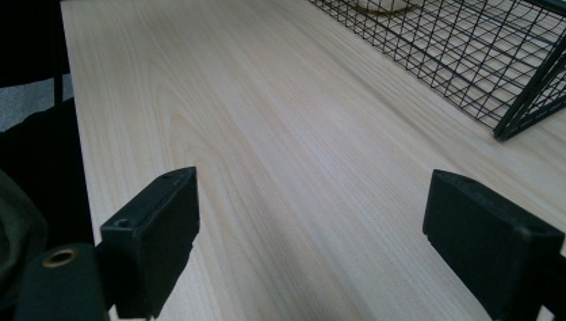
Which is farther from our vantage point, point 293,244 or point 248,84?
point 248,84

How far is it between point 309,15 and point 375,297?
0.262 m

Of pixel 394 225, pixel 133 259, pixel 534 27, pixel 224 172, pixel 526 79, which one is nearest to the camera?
pixel 133 259

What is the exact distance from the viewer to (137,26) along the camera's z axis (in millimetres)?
313

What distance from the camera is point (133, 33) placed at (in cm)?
30.5

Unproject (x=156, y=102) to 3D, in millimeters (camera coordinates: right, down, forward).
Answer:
(-102, -47, 237)

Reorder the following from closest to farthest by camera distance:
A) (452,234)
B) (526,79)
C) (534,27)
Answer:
(452,234) → (526,79) → (534,27)

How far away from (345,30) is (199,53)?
0.451 ft

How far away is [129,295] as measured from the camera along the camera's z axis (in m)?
0.067

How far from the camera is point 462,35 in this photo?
0.254m

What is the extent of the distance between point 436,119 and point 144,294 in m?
0.200

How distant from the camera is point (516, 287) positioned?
6.4 centimetres

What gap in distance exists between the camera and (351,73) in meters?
0.236

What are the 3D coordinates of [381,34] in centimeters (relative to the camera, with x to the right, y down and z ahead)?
(8.9, -11.4, 26.5)

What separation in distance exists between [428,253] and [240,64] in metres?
0.203

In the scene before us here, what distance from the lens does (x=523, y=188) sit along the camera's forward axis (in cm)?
16.5

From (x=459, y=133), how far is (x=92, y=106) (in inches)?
10.96

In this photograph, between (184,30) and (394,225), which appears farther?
(184,30)

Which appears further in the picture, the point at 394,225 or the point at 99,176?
the point at 99,176

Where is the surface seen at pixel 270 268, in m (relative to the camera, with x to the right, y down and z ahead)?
(-0.007, 0.056, 0.152)

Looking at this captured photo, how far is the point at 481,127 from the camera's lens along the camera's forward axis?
7.61 inches

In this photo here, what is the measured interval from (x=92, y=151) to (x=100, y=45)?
0.147m

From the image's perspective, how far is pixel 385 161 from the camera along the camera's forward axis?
18.4cm
